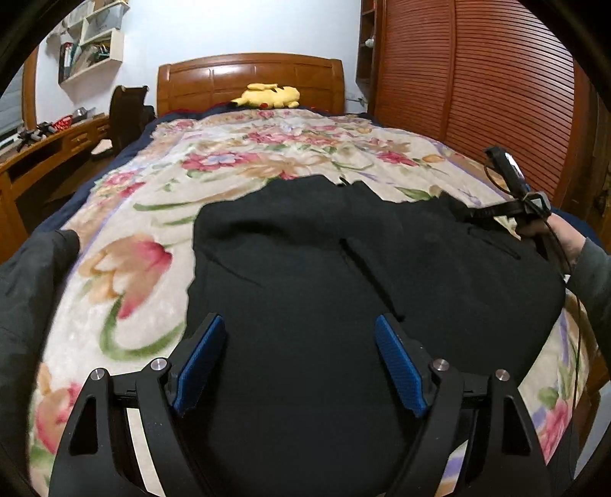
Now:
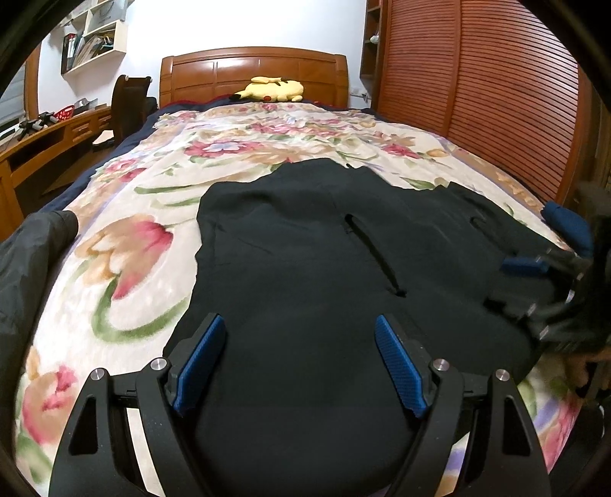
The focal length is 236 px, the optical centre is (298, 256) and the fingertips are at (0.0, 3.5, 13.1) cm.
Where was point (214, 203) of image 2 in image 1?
[209, 224]
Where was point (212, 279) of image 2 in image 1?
[209, 302]
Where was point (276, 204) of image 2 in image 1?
[271, 223]
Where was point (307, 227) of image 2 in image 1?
[302, 246]
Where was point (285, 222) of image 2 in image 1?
[281, 241]
